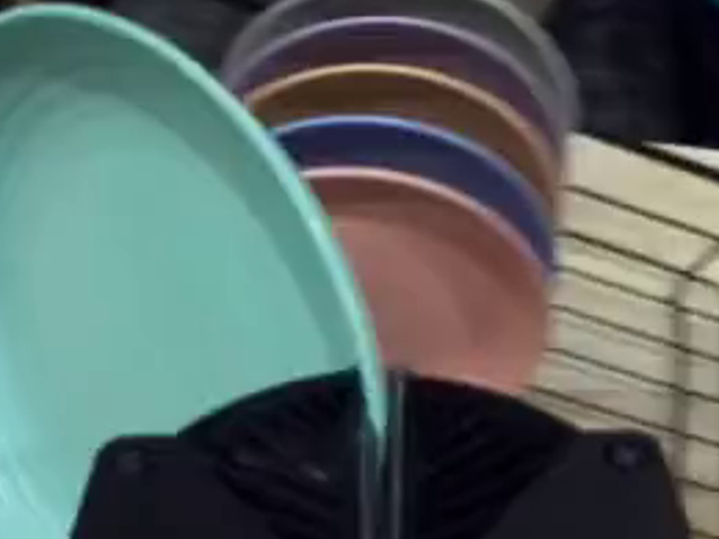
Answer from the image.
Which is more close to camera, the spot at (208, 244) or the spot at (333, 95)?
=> the spot at (208, 244)
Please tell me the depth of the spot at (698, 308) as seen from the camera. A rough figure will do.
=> 631 millimeters
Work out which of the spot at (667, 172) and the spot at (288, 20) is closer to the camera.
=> the spot at (288, 20)
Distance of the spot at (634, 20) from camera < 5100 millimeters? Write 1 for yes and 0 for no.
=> 1
